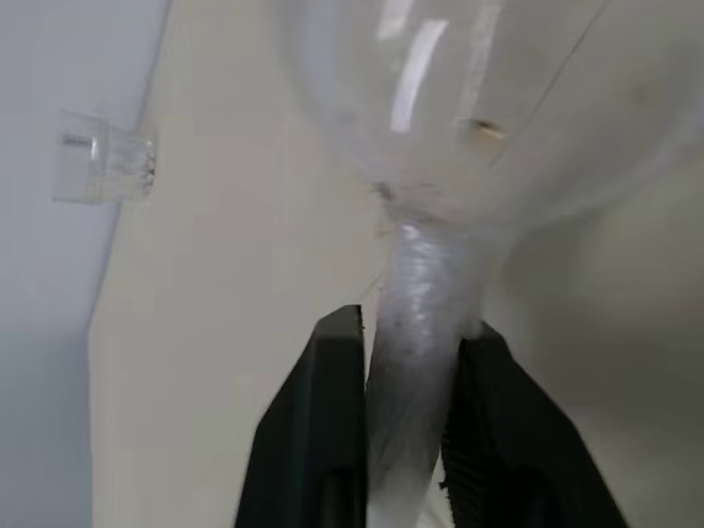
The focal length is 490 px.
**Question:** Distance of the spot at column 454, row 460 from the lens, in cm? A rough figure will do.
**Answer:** 7 centimetres

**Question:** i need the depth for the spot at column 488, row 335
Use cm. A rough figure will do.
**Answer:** 8 centimetres

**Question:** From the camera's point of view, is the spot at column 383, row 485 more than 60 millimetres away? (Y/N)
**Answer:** Y

